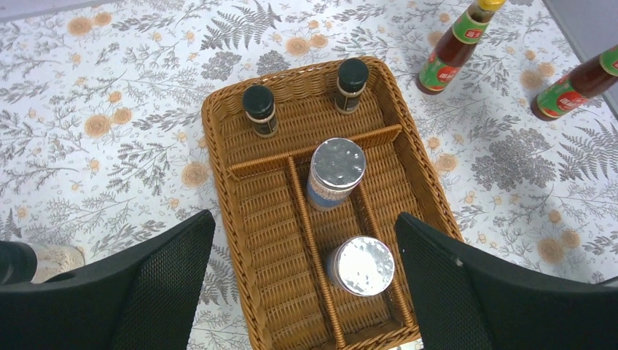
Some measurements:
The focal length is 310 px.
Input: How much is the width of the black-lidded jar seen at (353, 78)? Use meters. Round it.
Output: 0.04
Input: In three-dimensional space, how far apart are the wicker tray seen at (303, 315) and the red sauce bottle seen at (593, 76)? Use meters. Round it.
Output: 0.53
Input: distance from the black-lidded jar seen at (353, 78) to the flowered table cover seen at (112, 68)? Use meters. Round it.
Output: 0.42
